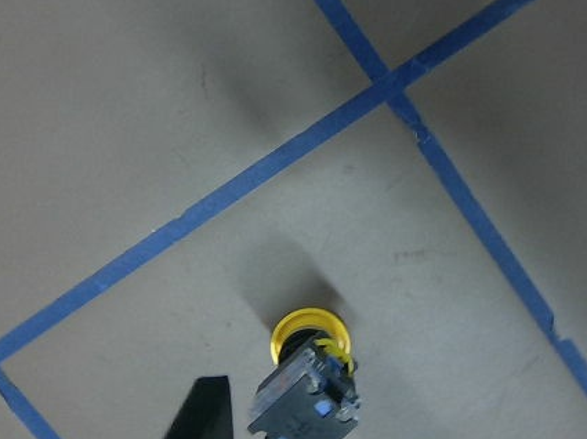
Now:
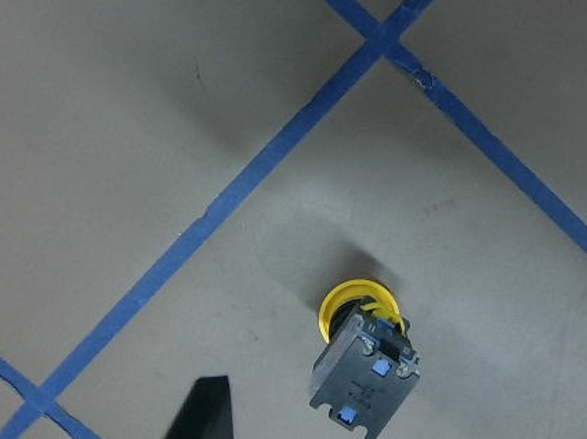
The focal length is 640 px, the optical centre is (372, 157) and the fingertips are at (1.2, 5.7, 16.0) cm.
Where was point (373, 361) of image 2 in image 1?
[316, 400]
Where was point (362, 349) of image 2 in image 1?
[308, 387]
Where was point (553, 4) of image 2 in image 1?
[556, 88]
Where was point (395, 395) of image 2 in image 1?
[331, 437]
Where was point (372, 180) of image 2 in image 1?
[350, 216]
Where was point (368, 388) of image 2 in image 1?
[306, 425]
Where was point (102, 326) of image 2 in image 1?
[60, 303]
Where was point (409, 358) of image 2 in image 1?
[351, 401]
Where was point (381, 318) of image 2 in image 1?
[332, 356]
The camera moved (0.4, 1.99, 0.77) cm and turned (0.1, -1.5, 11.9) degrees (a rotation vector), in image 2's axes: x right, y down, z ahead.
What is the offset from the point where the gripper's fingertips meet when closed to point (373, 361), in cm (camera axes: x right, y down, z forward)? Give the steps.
Match in image 1: (316, 400)
Lens distortion: small
With the camera's turn undone = (316, 400) rotated by (-0.1, 1.5, -11.9) degrees = (384, 406)
Disparity in y = 406 - 361 = 45 px
Pixels from centre = 406 - 157 = 249 px
Depth = (focal length * move down - pixels from centre * move ahead) / disparity = (640 * 1.99 - 249 * 0.77) / 45 = (1273.6 - 191.73) / 45 = 1081.87 / 45 = 24.0 cm
Right of the camera = (x - centre x) * depth / focal length = (373 - 372) * 24.0 / 640 = 0.0 cm
Down from the camera = (y - centre y) * depth / focal length = (361 - 157) * 24.0 / 640 = 7.7 cm
Offset = (right, down, depth) - fingertips = (0.0, 7.7, 24.0) - (1.2, 5.7, 16.0) = (-1.2, 2.0, 8.0) cm
Between the fingers? no
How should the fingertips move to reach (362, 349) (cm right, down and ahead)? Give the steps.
Match in image 1: (308, 387)
Lens distortion: small
With the camera's turn undone = (308, 387) rotated by (-0.1, 1.5, -11.9) degrees = (374, 394)
Disparity in y = 394 - 349 = 45 px
Pixels from centre = 394 - 157 = 237 px
Depth = (focal length * move down - pixels from centre * move ahead) / disparity = (640 * 1.99 - 237 * 0.77) / 45 = (1273.6 - 182.49) / 45 = 1091.11 / 45 = 24.2 cm
Right of the camera = (x - centre x) * depth / focal length = (362 - 372) * 24.2 / 640 = -0.4 cm
Down from the camera = (y - centre y) * depth / focal length = (349 - 157) * 24.2 / 640 = 7.3 cm
Offset = (right, down, depth) - fingertips = (-0.4, 7.3, 24.2) - (1.2, 5.7, 16.0) = (-1.6, 1.6, 8.2) cm
Between the fingers? no
